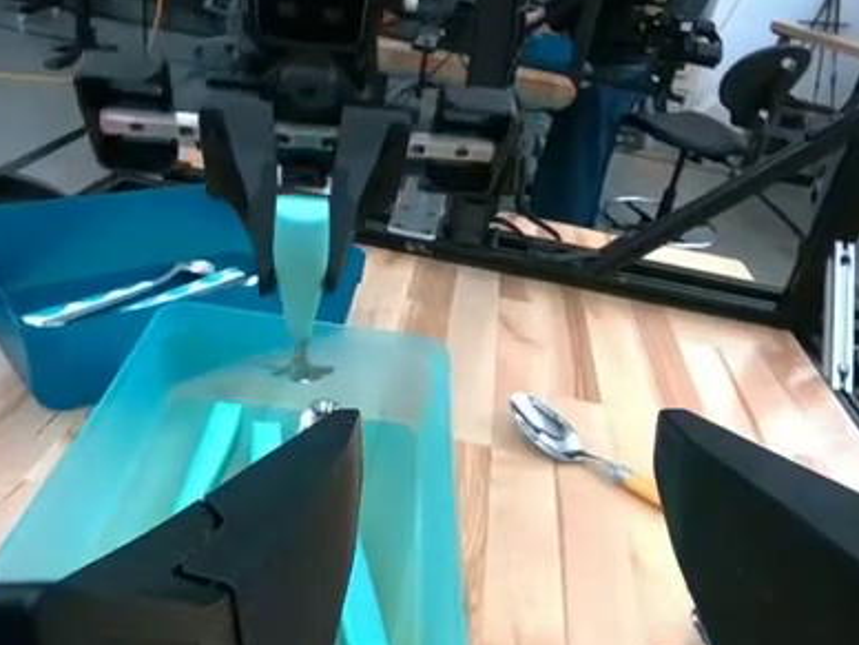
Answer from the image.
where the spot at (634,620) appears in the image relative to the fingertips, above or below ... below
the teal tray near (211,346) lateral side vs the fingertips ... left
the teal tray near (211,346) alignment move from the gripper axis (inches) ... 6.3 left; 4.7 down
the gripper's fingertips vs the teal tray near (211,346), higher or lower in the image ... lower
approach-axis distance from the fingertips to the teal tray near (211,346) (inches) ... 13.1
